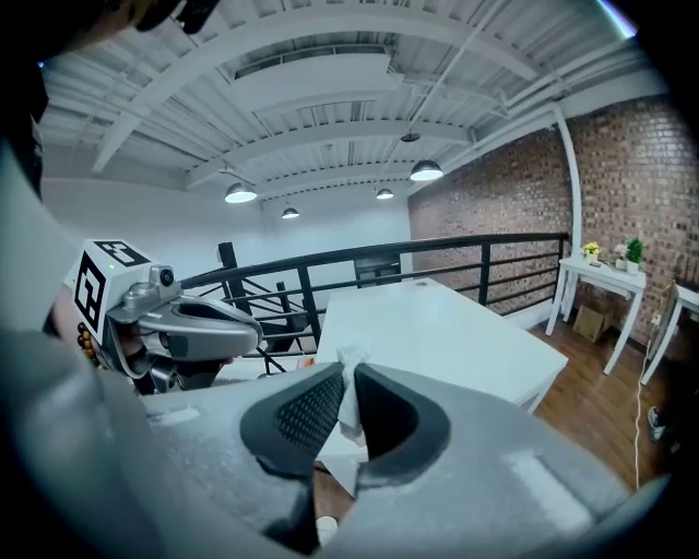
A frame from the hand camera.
Report the point-to-point distance between the point at (342, 222) and the point at (208, 355). Measure in m. Answer: 5.87 m
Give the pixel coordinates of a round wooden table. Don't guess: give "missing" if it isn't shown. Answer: missing
